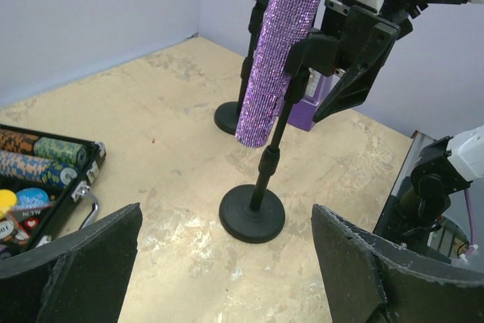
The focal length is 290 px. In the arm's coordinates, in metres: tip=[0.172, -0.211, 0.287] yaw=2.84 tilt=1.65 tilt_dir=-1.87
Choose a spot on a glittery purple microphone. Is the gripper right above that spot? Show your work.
Glittery purple microphone: pixel (291, 12)
Going straight down, the gripper lands: below the image
Error right in the image ≈ 0.041 m
Error up in the image ≈ 0.160 m
Image right, in the arm's axes = (cos(yaw), sin(yaw)) = (cos(2.84), sin(2.84)) = (-0.955, 0.297)
Image up, in the arm's axes = (-sin(yaw), cos(yaw)) = (-0.297, -0.955)
Move = error right × image right + error up × image up = 0.041 × (-0.955, 0.297) + 0.160 × (-0.297, -0.955) = (-0.087, -0.141) m
Goal = tip + move = (0.172, -0.211) + (-0.087, -0.141) = (0.085, -0.352) m
Distance to move = √((-0.087)² + (-0.141)²) = 0.166 m
Lined up (within 0.02 m)? 0.166 ≥ 0.02, so no
